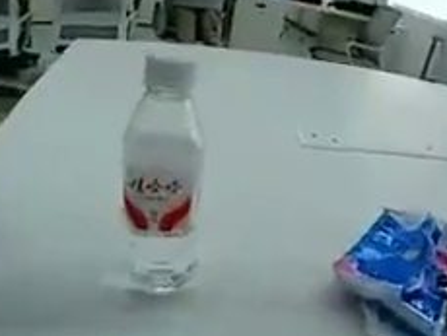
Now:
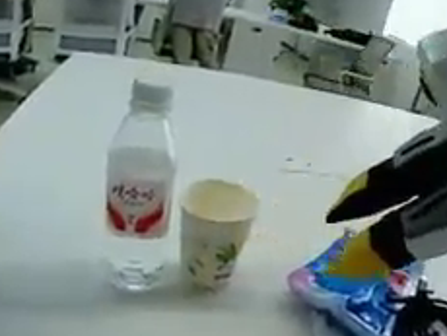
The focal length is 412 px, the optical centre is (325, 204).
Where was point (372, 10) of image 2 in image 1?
out of view
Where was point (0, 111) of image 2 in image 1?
[3, 108]
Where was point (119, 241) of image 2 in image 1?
[142, 241]
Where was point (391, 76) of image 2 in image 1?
[400, 45]
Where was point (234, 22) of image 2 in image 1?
[236, 0]
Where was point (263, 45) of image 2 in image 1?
[267, 21]
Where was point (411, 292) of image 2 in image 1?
out of view
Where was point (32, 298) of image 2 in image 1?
[48, 311]
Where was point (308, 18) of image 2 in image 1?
out of view
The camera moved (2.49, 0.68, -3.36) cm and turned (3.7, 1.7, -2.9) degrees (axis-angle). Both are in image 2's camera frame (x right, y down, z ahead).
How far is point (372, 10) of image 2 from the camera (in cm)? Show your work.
In image 1: out of view, so can't triangulate
Estimated depth: about 494.4 cm
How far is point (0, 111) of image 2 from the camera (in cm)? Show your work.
In image 1: (3, 108)
Lens distortion: too large to triangulate
Estimated depth: about 199.8 cm
